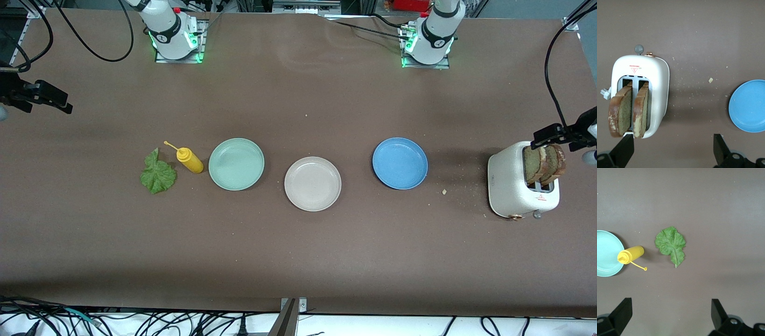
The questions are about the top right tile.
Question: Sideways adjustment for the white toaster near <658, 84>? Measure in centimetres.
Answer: 5.0 cm left

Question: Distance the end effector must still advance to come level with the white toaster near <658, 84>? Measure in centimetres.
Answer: About 18.4 cm

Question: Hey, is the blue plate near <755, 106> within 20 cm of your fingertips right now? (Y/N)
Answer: N

